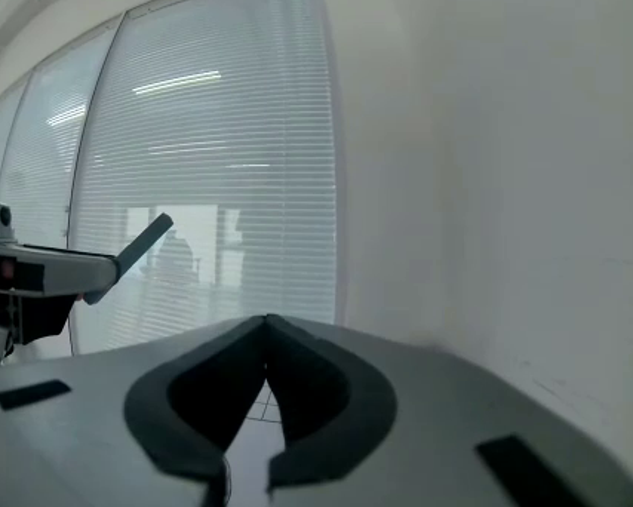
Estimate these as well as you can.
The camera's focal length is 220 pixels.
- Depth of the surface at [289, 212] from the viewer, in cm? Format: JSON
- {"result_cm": 62}
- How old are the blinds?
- I can't tell the age of the blinds from a photo.
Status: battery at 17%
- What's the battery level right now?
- 17%.
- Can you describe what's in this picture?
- A robot's dark gripper is in front of a grey surface, with another mechanical arm on the left, large glass panels with closed blinds behind it, and a plain pale wall on the right.
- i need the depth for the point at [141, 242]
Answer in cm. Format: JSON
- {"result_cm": 15}
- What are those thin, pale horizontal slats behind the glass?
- Window blinds.
